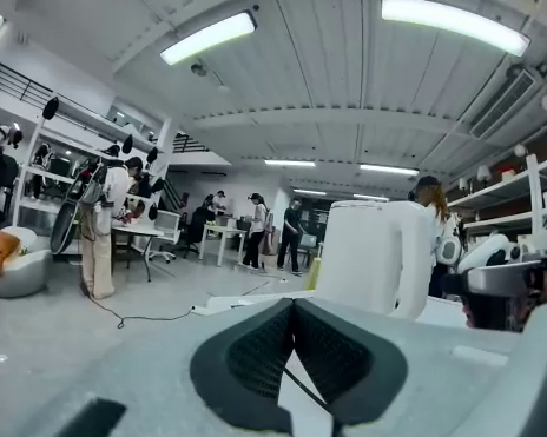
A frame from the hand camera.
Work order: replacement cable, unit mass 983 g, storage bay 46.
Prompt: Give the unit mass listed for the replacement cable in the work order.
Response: The unit mass listed for the replacement cable is 983 g.

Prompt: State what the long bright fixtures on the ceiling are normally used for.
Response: Lighting the room

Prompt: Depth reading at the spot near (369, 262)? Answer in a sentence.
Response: The spot near (369, 262) appears at a camera distance of 0.23 m.

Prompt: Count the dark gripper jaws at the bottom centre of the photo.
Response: There are two dark gripper jaws.

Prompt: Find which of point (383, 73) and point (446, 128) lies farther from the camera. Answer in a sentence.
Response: Comparing how far point (383, 73) and point (446, 128) are from the camera, the farther is point (446, 128).

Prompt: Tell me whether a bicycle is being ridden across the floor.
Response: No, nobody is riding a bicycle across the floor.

